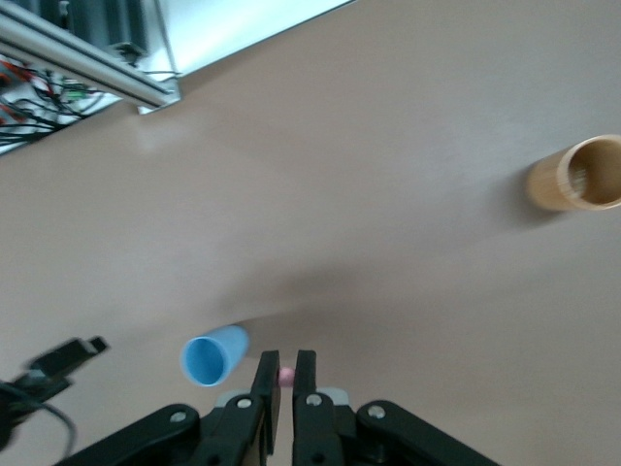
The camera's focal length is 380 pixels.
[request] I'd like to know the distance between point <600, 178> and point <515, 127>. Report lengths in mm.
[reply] Straight line: 128 millimeters.
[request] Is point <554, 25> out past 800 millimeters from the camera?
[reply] No.
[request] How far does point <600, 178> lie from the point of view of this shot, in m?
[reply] It's about 0.472 meters away.
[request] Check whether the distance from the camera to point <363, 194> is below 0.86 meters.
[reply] Yes.
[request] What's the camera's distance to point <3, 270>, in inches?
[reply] Depth: 31.3 inches.
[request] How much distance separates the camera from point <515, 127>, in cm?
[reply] Approximately 53.9 centimeters.
